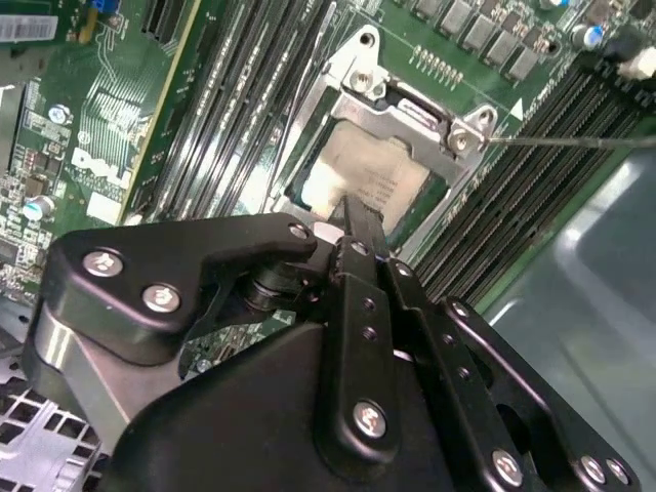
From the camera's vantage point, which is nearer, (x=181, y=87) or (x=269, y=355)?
(x=269, y=355)

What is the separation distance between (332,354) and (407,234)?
0.383 feet

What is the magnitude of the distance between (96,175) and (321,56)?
4.27 inches

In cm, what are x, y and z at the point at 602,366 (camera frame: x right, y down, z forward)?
(9.8, 4.4, 14.3)

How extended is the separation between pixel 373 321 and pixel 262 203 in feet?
0.335

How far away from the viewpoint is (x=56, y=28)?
12.4 cm

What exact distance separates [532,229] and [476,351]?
0.095m

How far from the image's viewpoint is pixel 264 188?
17.5cm

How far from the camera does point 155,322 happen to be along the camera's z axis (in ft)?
0.215

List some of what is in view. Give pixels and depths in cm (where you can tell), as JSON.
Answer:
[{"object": "thin socket lever", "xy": [574, 141]}, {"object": "cpu", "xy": [374, 174], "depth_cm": 16.6}]

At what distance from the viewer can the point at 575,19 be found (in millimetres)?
147

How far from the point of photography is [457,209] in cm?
18.0

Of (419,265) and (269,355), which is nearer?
(269,355)

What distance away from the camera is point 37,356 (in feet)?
0.244

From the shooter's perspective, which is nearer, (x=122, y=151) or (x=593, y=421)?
(x=593, y=421)

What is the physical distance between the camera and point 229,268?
3.79 inches

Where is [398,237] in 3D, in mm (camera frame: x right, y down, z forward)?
(33, -3, 186)

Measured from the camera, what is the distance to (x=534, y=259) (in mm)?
193
